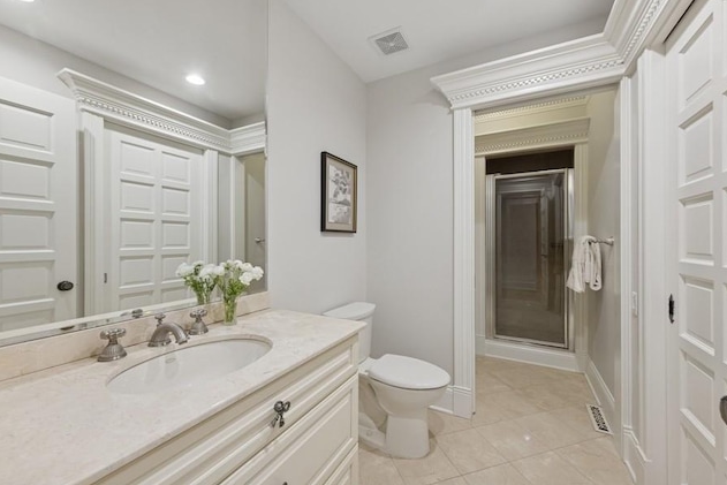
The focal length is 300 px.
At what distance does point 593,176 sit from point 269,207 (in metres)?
2.52

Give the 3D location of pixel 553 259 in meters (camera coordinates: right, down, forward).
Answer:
(1.90, 0.17, 2.97)

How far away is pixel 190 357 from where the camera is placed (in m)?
1.07

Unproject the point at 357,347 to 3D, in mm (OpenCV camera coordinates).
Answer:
(-25, 456, 1300)

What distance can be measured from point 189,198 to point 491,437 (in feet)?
7.05

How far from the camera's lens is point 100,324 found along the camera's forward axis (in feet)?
3.24

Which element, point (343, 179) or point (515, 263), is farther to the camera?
point (515, 263)

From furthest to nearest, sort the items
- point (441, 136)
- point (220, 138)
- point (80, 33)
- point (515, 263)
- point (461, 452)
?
point (515, 263) > point (441, 136) > point (461, 452) > point (220, 138) > point (80, 33)

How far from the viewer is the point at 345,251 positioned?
2.25m

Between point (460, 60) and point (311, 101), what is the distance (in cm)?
113

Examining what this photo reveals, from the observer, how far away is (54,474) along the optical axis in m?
0.47

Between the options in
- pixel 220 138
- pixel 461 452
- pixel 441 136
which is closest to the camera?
pixel 220 138

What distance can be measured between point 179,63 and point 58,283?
36.9 inches

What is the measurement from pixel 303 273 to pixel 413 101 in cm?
154

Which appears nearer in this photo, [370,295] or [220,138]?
[220,138]

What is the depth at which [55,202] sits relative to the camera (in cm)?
90

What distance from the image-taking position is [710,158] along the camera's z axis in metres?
1.02

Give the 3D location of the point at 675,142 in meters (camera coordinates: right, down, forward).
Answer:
(1.30, -0.42, 1.23)

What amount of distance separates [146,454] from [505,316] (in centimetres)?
323

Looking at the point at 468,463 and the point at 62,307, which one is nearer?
the point at 62,307

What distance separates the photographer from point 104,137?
1.01 m

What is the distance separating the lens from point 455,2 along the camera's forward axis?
1.69 m

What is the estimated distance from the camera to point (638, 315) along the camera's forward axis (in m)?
1.43
